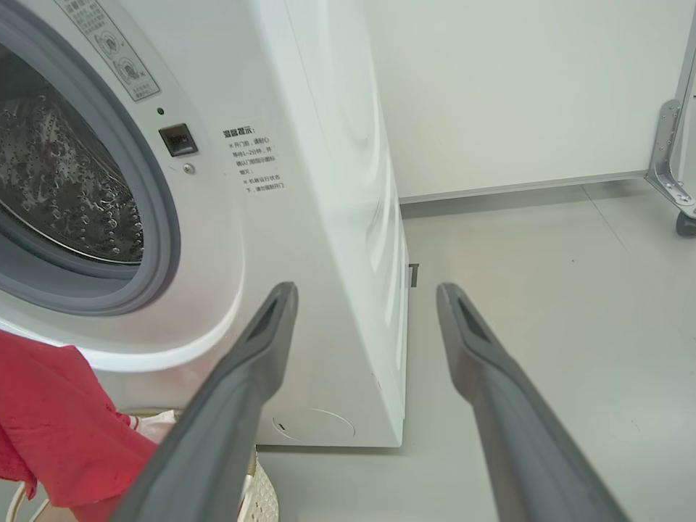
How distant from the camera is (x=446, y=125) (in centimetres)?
74.3

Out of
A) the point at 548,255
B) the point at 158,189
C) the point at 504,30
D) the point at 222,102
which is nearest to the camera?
the point at 222,102

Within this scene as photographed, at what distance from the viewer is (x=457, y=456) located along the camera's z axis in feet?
1.45

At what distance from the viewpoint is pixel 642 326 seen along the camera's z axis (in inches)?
20.53

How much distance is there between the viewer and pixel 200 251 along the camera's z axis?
11.83 inches

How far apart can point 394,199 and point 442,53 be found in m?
0.30

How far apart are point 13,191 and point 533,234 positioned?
86.2 centimetres

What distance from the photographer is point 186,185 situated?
0.859 feet

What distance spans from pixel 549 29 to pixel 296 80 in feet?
2.03

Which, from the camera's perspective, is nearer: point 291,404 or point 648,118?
point 291,404

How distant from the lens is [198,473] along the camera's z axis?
0.175 feet

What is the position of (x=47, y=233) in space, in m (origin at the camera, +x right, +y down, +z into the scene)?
(-0.356, -0.032, 0.418)

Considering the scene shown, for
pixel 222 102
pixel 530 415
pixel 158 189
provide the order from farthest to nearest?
pixel 158 189
pixel 222 102
pixel 530 415

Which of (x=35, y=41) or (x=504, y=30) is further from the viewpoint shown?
(x=504, y=30)

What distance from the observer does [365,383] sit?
1.183ft

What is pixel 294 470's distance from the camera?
0.47m

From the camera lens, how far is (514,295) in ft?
2.09

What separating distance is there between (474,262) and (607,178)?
354 mm

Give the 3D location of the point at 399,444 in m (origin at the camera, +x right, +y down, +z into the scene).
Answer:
(0.063, 0.227, 0.440)

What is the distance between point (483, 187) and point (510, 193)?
136 mm

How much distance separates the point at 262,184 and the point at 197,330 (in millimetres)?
203

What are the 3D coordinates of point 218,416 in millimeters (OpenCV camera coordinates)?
(-22, 27, 62)

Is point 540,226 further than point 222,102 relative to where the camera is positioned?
Yes
